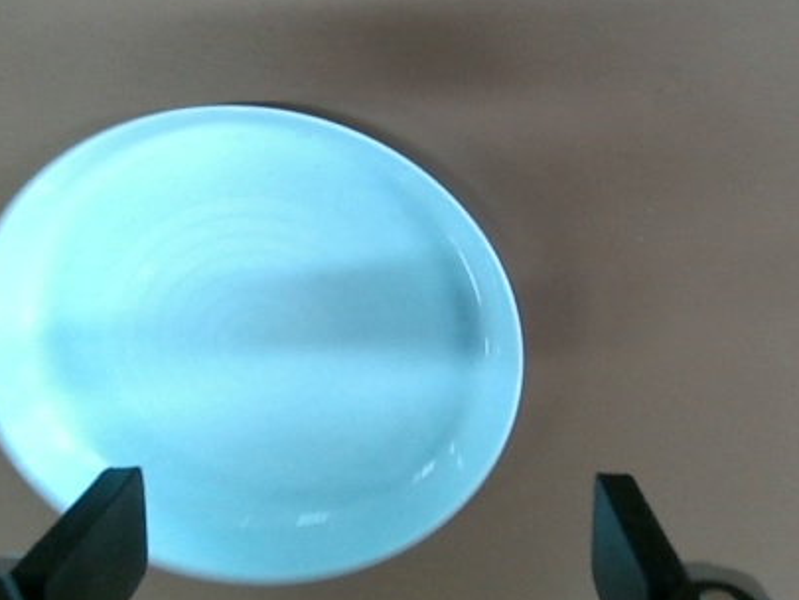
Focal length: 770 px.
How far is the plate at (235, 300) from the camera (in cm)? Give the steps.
Real size ≈ 19.2 cm
Edges: (9, 205), (485, 477)
Size in pixels = √((485 − 9)² + (477 − 205)²) = 548 px
Depth = focal length × real size ÷ size in pixels = 770 × 19.2 ÷ 548 = 27.0 cm
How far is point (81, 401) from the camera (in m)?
0.279
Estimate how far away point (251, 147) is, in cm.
24.8
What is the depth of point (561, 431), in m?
0.292
